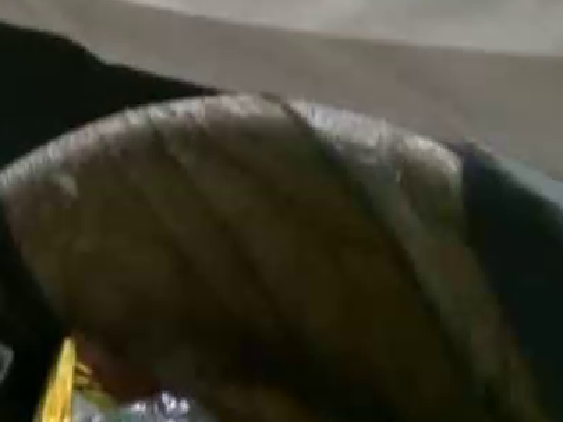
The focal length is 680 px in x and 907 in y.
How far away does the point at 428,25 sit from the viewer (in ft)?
1.102

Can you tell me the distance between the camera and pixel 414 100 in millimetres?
371

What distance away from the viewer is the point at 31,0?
0.416m

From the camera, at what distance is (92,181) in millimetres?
200

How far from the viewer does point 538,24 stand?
1.053ft

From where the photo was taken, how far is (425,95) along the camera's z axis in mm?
365

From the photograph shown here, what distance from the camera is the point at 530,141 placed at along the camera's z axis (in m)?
0.365

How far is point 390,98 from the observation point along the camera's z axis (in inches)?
14.73

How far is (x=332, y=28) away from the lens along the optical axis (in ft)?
1.151
